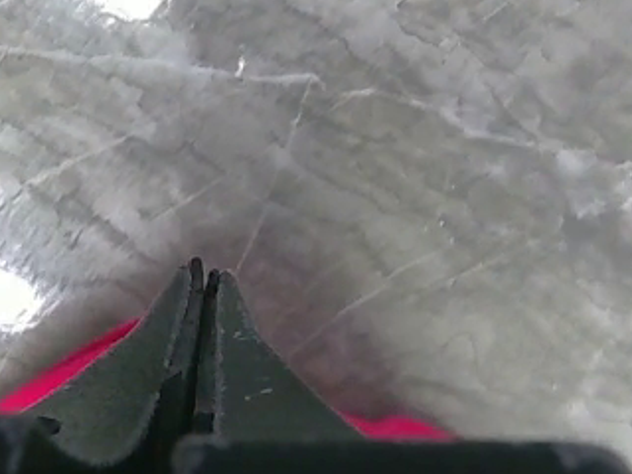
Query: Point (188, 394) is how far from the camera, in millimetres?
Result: 90 millimetres
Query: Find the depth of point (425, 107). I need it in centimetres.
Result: 20.0 centimetres
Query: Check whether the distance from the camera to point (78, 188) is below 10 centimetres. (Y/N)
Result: N
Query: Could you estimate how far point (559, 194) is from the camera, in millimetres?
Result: 212 millimetres
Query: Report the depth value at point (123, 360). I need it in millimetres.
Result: 96 millimetres
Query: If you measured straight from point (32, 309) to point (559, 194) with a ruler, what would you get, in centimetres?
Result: 14.2 centimetres
